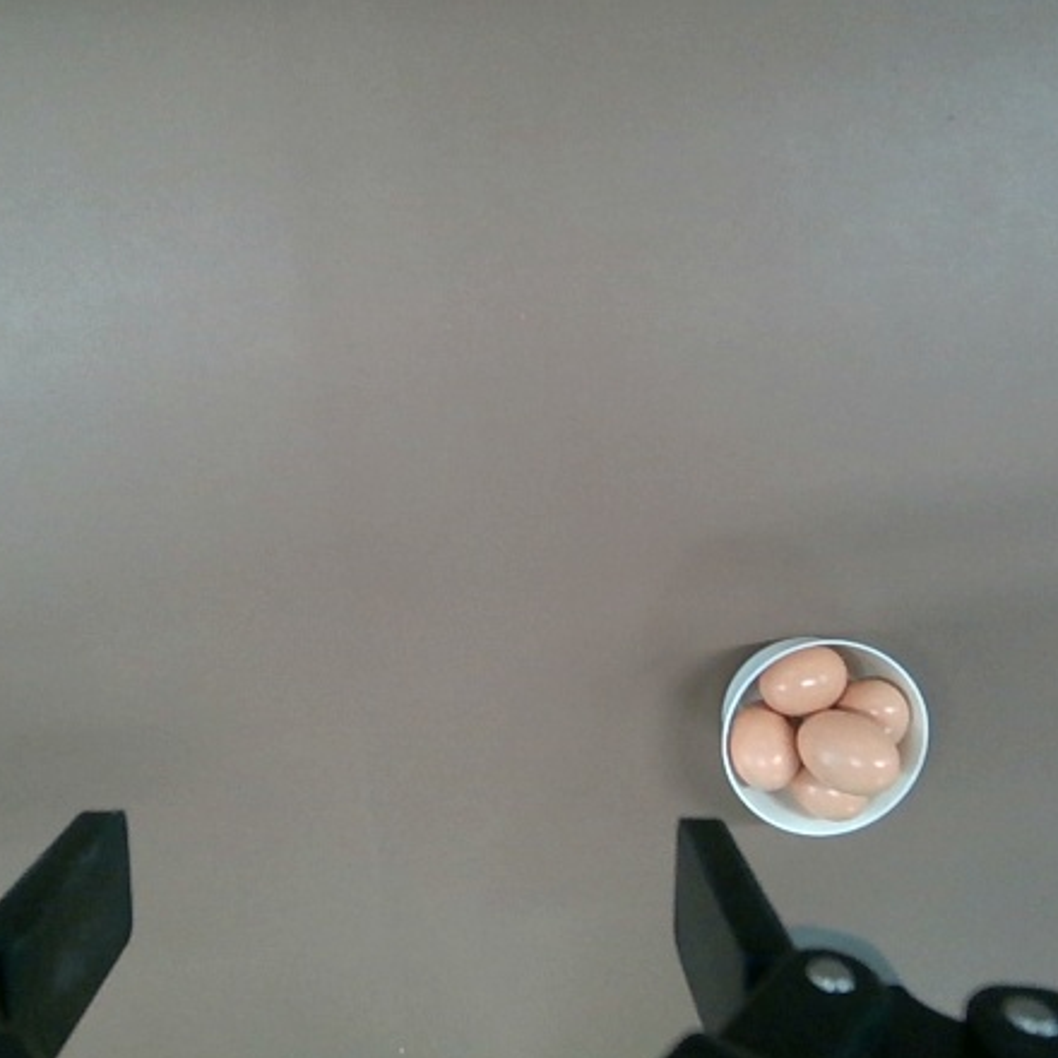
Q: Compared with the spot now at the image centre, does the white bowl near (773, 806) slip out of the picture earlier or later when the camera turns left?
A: earlier
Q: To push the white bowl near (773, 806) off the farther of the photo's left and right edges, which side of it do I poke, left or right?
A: right
